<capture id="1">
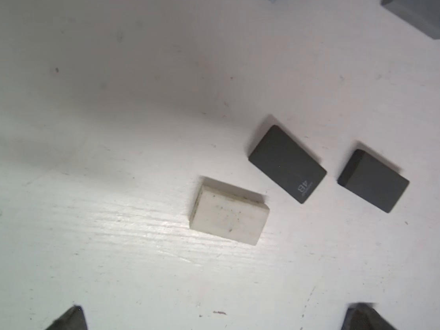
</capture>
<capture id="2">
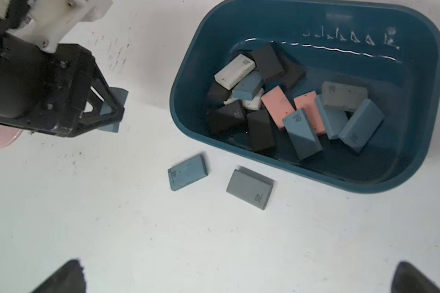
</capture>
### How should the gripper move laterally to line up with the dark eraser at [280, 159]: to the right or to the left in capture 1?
right

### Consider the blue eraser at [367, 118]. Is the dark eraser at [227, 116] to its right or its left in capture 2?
left

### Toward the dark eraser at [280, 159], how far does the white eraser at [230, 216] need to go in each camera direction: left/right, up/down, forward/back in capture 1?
3.0 centimeters to the right, 3.2 centimeters up, 0.2 centimeters back

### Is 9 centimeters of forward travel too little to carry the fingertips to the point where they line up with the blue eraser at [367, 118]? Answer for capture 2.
yes

